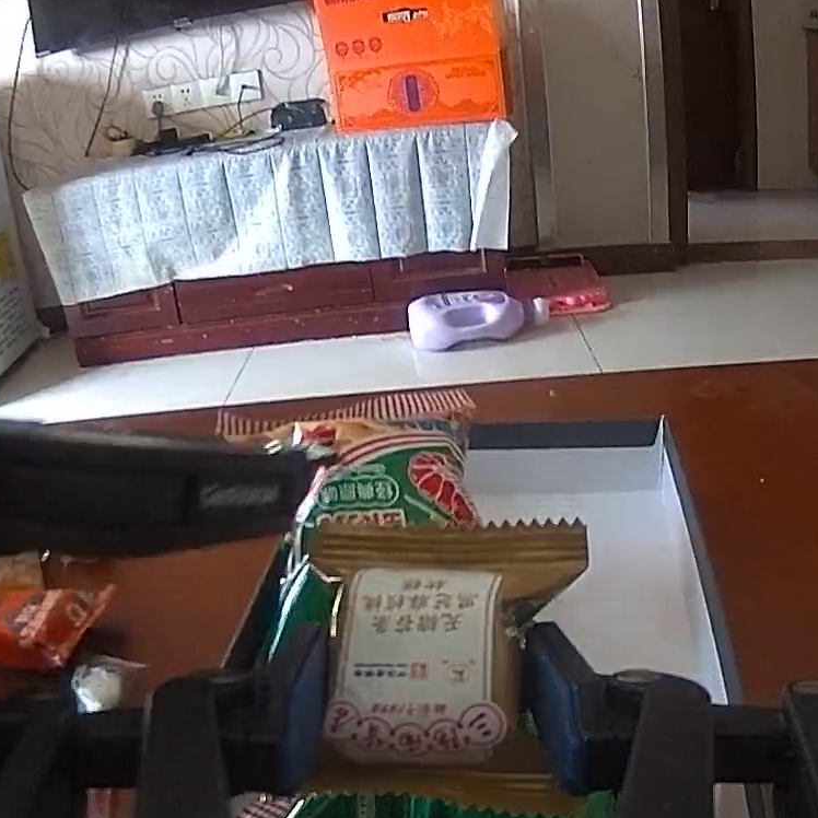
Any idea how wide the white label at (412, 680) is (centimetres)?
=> 2.3 cm
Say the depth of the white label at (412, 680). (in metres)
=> 0.114 m
